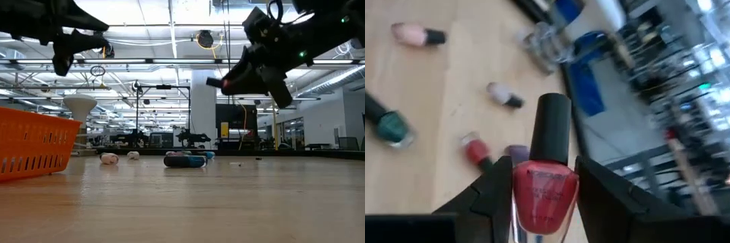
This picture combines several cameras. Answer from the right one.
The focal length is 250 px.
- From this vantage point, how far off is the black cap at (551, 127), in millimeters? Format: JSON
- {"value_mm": 99}
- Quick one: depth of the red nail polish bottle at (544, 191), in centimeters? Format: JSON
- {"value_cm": 8.6}
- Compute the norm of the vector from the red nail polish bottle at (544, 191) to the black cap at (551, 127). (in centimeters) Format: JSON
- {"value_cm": 2.6}
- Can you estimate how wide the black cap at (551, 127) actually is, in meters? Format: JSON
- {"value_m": 0.014}
